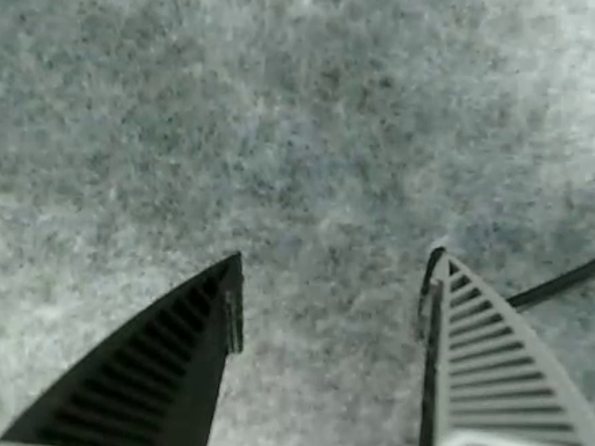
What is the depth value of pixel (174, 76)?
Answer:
roughly 0.123 meters
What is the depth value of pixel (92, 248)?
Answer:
roughly 0.132 meters
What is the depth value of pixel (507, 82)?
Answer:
roughly 0.124 meters
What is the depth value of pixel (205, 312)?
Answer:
roughly 0.114 meters
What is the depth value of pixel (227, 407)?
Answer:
roughly 0.142 meters
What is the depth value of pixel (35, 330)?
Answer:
roughly 0.136 meters
